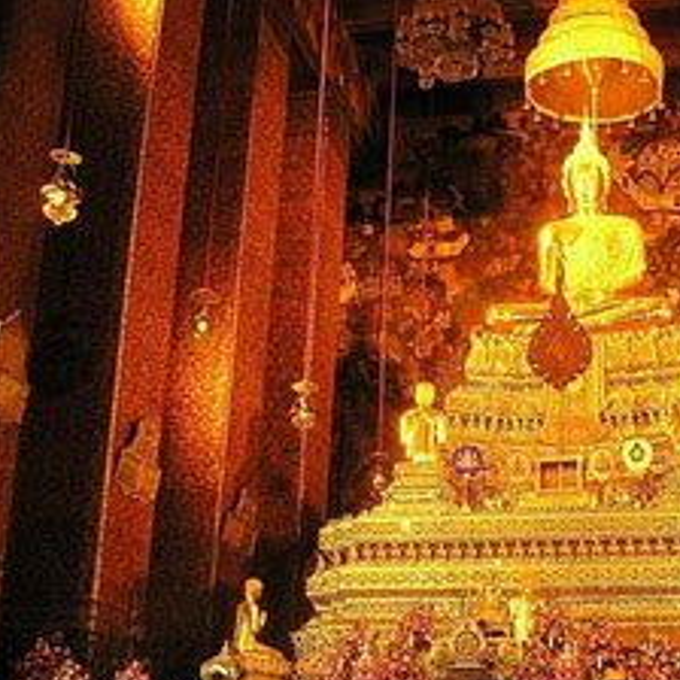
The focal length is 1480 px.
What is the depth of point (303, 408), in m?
10.285
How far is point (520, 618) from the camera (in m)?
8.305
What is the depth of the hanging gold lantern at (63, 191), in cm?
707.4
